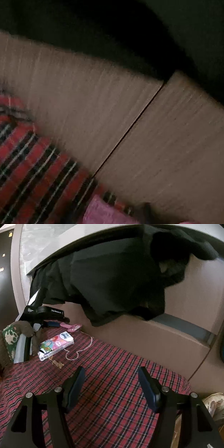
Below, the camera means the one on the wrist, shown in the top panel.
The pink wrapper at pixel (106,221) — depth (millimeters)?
Somewhere near 114 mm.
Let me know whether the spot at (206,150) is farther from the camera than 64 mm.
yes
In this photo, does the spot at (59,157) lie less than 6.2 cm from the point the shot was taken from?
no
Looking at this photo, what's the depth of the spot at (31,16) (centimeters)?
About 6.7 cm from the camera.
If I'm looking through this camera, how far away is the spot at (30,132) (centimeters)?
That's 13.3 cm.
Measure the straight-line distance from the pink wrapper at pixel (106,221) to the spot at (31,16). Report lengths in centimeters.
Looks like 10.9 cm.
